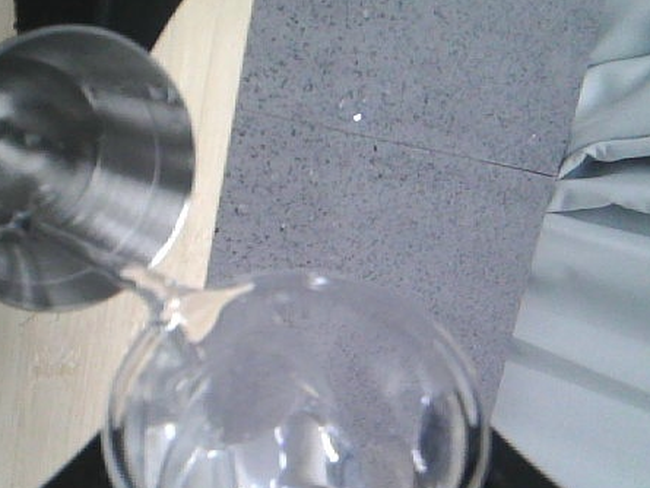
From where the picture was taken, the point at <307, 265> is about 15 inches away.
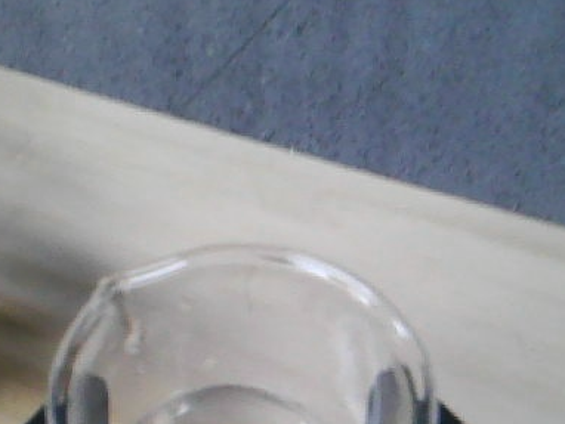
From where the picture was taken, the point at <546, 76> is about 15 inches away.
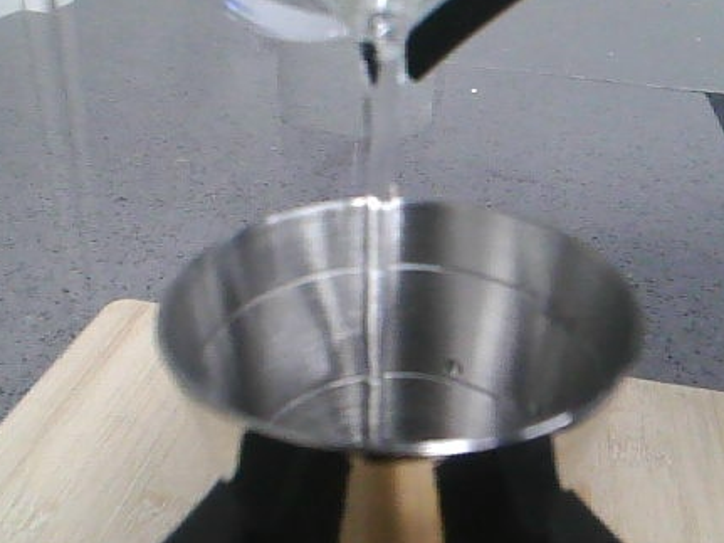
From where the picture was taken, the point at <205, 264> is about 4 inches away.
